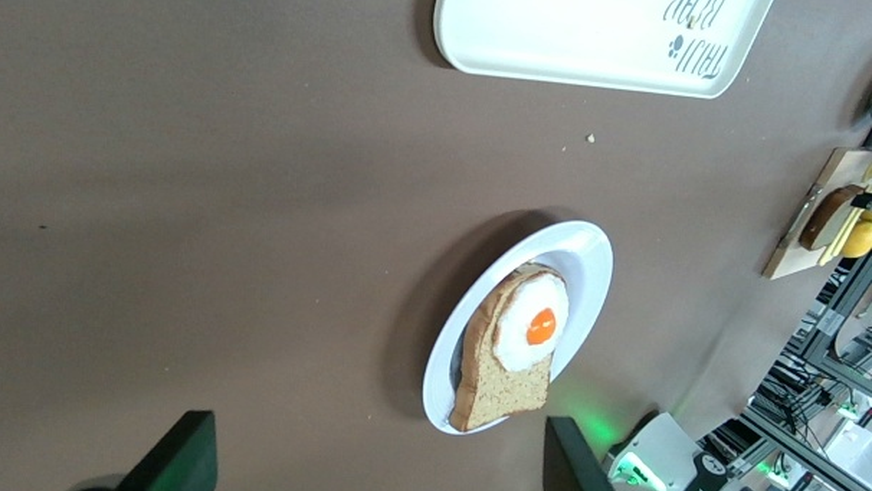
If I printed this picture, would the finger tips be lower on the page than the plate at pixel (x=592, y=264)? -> Yes.
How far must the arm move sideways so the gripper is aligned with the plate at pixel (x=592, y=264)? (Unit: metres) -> Probably 0.167 m right.
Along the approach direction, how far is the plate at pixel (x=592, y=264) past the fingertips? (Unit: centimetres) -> 33.6 cm ahead.
